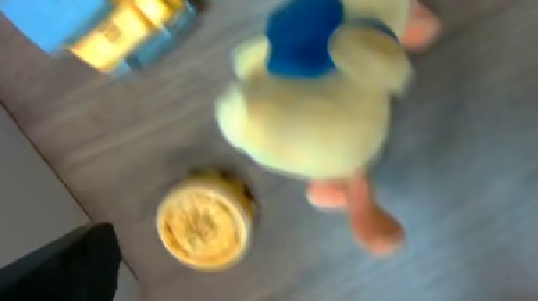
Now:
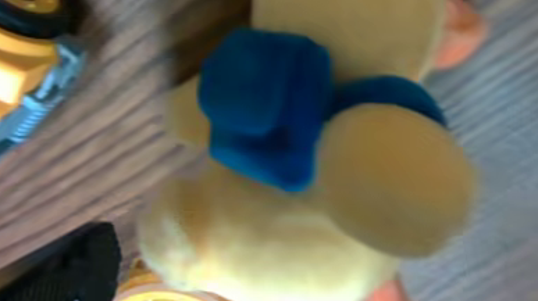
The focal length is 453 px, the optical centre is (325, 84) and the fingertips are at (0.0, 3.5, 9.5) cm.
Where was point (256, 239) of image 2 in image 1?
[287, 109]
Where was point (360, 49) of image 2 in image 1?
[360, 3]
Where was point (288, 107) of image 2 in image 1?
[314, 27]
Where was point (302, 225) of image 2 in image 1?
[312, 107]
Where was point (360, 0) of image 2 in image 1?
out of view
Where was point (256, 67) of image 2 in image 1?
[299, 8]
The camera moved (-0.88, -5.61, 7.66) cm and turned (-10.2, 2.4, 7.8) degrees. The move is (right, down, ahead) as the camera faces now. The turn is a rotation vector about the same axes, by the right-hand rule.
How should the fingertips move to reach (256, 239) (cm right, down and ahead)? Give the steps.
In image 1: (287, 109)
Lens distortion: small
Corrected for the turn = (287, 109) rotated by (10.2, -2.4, -7.8) degrees = (266, 35)
Disparity in y = 35 - 239 = -204 px
Pixels from centre = 35 - 84 = -49 px
Depth = (focal length × move down - pixels from centre × move ahead) / disparity = (453 × (-5.61) - (-49) × 7.66) / (-204) = (-2541.33 - (-375.34)) / (-204) = -2165.99 / (-204) = 10.6 cm
Right of the camera = (x - centre x) × depth / focal length = (256 - 325) × 10.6 / 453 = -1.6 cm
Down from the camera = (y - centre y) × depth / focal length = (239 - 84) × 10.6 / 453 = 3.6 cm
Offset = (right, down, depth) - fingertips = (-1.6, 3.6, 10.6) - (0.0, 3.5, 9.5) = (-1.6, 0.1, 1.1) cm
Would closing now pinch that exact spot? maybe
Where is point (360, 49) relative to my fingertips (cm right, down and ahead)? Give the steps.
In image 1: (360, 3)
Lens distortion: small
Corrected for the turn = (360, 3) rotated by (10.2, -2.4, -7.8) degrees = (325, -86)
Disparity in y = -86 - 49 = -135 px
Pixels from centre = -86 - 84 = -170 px
Depth = (focal length × move down - pixels from centre × move ahead) / disparity = (453 × (-5.61) - (-170) × 7.66) / (-135) = (-2541.33 - (-1302.2)) / (-135) = -1239.13 / (-135) = 9.2 cm
Right of the camera = (x - centre x) × depth / focal length = (360 - 325) × 9.2 / 453 = 0.7 cm
Down from the camera = (y - centre y) × depth / focal length = (49 - 84) × 9.2 / 453 = -0.7 cm
Offset = (right, down, depth) - fingertips = (0.7, -0.7, 9.2) - (0.0, 3.5, 9.5) = (0.7, -4.2, -0.3) cm
Would closing now pinch that exact spot? no
